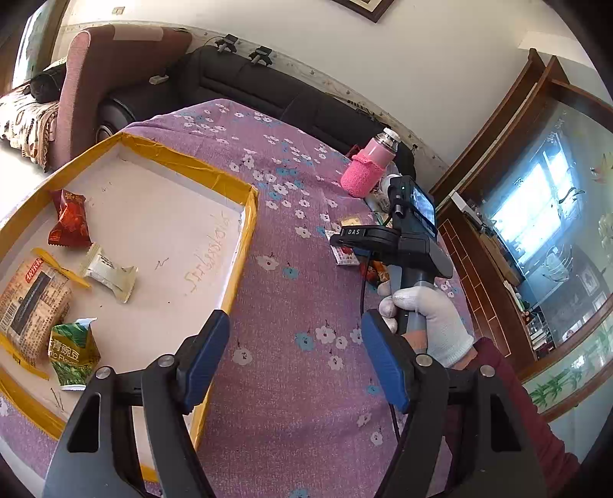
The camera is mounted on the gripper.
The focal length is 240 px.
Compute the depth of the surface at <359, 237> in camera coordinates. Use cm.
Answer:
26.1 cm
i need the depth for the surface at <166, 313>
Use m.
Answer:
0.178 m
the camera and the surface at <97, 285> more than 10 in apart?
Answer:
No
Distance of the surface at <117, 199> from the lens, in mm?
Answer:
214 mm
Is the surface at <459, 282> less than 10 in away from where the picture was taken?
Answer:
No
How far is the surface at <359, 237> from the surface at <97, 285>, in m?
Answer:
0.273 m
